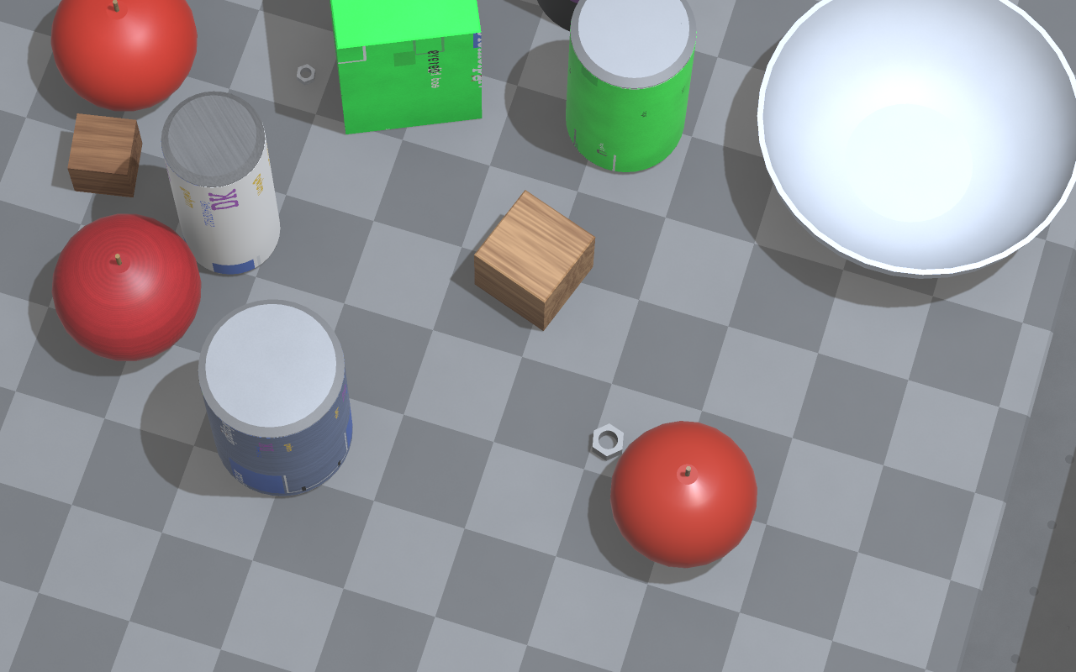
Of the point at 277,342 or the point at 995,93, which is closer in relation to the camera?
the point at 277,342

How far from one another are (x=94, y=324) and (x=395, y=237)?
0.181 metres

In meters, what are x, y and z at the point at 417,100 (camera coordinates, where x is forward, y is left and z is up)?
(1.777, 0.066, 0.128)

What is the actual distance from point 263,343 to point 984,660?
36.80 inches

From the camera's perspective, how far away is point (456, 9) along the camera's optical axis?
5.610 ft

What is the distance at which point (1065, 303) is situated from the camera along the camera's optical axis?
8.263ft

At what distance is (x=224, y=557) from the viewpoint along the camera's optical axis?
1.726m

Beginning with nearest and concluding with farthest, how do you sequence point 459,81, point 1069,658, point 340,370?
point 340,370 → point 459,81 → point 1069,658

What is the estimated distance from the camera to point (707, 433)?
5.538 feet

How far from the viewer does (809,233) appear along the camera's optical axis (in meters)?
1.740

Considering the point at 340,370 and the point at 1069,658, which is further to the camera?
the point at 1069,658

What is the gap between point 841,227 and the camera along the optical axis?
177.9cm

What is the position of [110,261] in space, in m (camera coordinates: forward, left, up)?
(1.704, 0.223, 0.039)

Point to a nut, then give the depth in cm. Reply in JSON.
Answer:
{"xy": [609, 432], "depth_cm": 174.6}

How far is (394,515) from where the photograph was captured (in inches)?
68.31

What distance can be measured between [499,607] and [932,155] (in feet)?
1.152

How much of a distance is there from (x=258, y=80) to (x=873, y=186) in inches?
13.66

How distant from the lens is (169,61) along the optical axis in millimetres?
1762

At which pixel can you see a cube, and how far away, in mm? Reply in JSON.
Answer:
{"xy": [105, 155], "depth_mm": 1767}
